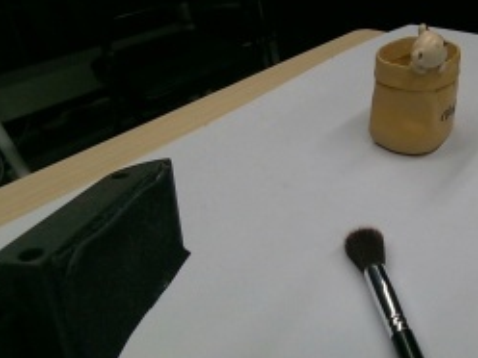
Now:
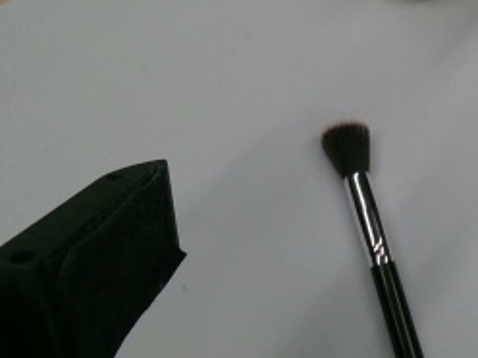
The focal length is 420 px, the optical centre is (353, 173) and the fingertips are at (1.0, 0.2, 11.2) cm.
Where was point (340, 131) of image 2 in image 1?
[359, 234]
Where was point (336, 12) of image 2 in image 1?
[352, 167]
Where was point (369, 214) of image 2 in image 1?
[387, 292]
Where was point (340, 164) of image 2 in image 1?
[360, 259]
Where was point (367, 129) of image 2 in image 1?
[381, 235]
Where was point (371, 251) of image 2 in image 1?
[390, 322]
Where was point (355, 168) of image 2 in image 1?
[373, 261]
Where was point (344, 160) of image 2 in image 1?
[363, 255]
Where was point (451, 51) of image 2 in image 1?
[446, 186]
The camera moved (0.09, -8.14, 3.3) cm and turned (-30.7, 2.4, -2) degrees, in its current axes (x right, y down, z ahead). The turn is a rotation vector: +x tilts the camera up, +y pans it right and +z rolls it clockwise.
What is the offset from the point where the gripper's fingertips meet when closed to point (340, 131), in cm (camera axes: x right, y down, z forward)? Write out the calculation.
Same point in image 1: (359, 234)
Lens distortion: small
Without the rotation = (359, 234) rotated by (30.7, -2.4, 2) degrees = (343, -1)
Parallax in y = -1 - 131 = -132 px
Pixels from centre = -1 - 173 = -174 px
Depth = (focal length × move down - pixels from centre × move ahead) / parallax = (420 × (-8.14) - (-174) × 3.3) / (-132) = (-3418.8 - (-574.2)) / (-132) = -2844.6 / (-132) = 21.6 cm
Right of the camera = (x - centre x) × depth / focal length = (340 - 353) × 21.6 / 420 = -0.7 cm
Down from the camera = (y - centre y) × depth / focal length = (131 - 173) × 21.6 / 420 = -2.2 cm
From the fingertips = (right, down, depth) - fingertips = (-0.7, -2.2, 21.6) - (1.0, 0.2, 11.2) = (-1.7, -2.4, 10.4) cm
If I closed now, would that point be between the fingertips? no
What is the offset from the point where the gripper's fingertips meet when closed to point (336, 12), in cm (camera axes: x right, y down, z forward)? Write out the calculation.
Same point in image 1: (352, 167)
Lens distortion: small
Without the rotation = (352, 167) rotated by (30.7, -2.4, 2) degrees = (337, -85)
Parallax in y = -85 - 12 = -97 px
Pixels from centre = -85 - 173 = -258 px
Depth = (focal length × move down - pixels from centre × move ahead) / parallax = (420 × (-8.14) - (-258) × 3.3) / (-97) = (-3418.8 - (-851.4)) / (-97) = -2567.4 / (-97) = 26.5 cm
Right of the camera = (x - centre x) × depth / focal length = (336 - 353) × 26.5 / 420 = -1.1 cm
Down from the camera = (y - centre y) × depth / focal length = (12 - 173) × 26.5 / 420 = -10.2 cm
From the fingertips = (right, down, depth) - fingertips = (-1.1, -10.2, 26.5) - (1.0, 0.2, 11.2) = (-2.1, -10.4, 15.3) cm
If I closed now, would that point be between the fingertips? no
